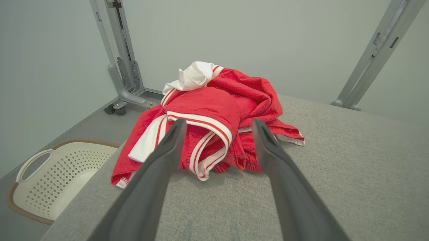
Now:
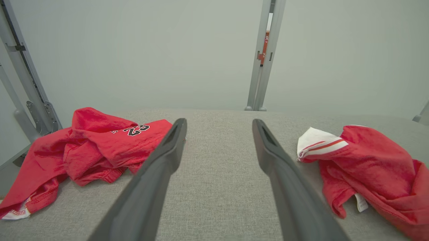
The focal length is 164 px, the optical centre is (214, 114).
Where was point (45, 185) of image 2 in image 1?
hidden
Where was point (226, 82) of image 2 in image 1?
[320, 67]
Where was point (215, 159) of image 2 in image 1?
[337, 174]
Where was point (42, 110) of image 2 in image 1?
[127, 67]
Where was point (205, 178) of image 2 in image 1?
[330, 197]
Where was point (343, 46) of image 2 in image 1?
out of view
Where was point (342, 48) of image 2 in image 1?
out of view
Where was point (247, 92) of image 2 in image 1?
[344, 83]
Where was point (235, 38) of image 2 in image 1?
[352, 13]
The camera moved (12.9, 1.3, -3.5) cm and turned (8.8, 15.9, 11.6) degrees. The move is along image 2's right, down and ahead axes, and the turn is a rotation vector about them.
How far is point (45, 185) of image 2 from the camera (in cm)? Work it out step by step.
In image 1: hidden, so can't triangulate
Depth by eye: about 22.3 cm
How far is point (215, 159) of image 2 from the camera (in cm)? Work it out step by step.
In image 1: (337, 174)
Lens distortion: small
Without the rotation = (337, 174) rotated by (-8.8, -15.9, -11.6) degrees = (292, 172)
Disparity in x = 292 - 215 = 77 px
Pixels from centre = 292 - 214 = 78 px
Depth = (focal length * move right - pixels from centre * move ahead) / disparity = (164 * 12.9 - 78 * (-3.5)) / 77 = (2115.6 - (-273)) / 77 = 2388.6 / 77 = 31.0 cm
